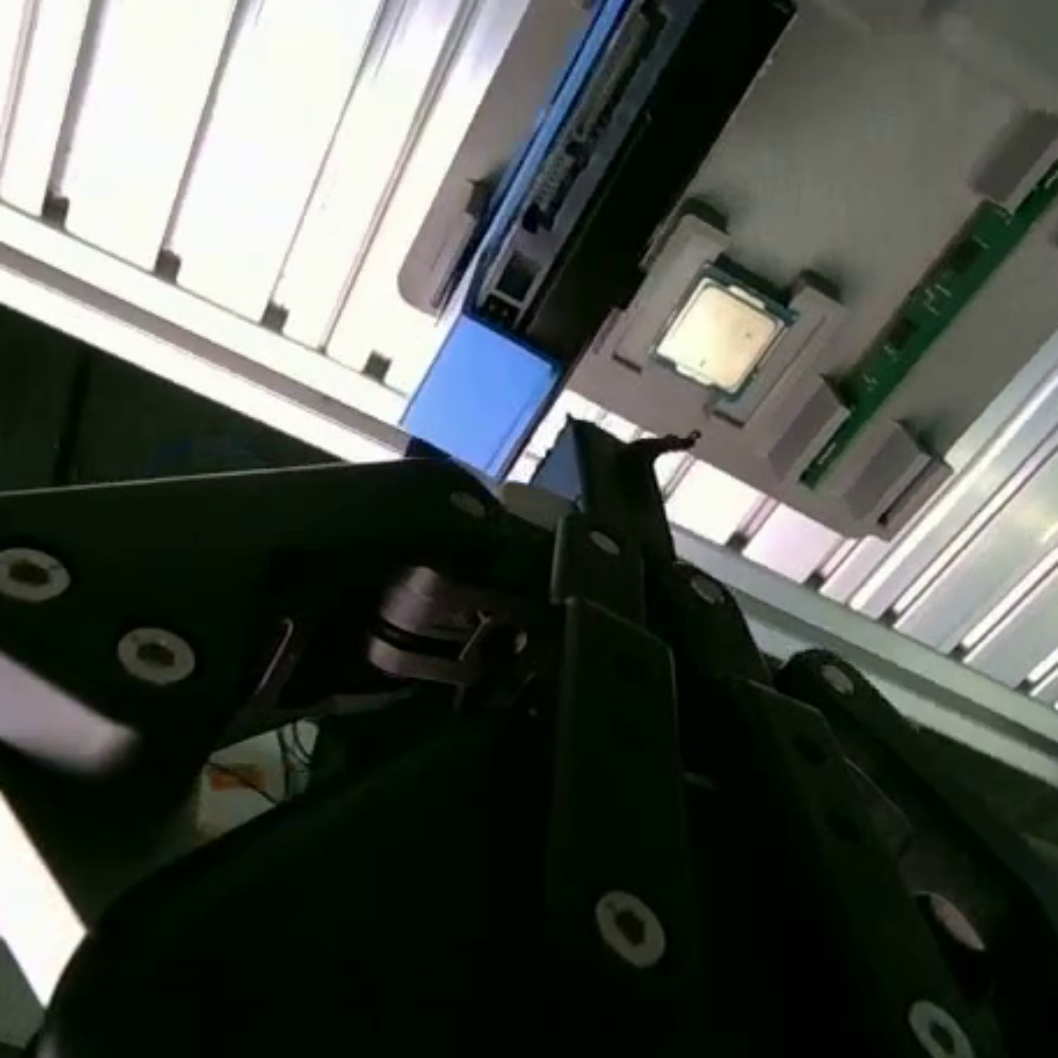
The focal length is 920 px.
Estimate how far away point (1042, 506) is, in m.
0.359
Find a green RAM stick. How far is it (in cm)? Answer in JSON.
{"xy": [994, 230], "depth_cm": 28.2}
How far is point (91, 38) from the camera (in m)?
0.281
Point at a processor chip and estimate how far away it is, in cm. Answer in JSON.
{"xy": [720, 335], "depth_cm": 30.6}
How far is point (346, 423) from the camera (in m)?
0.351
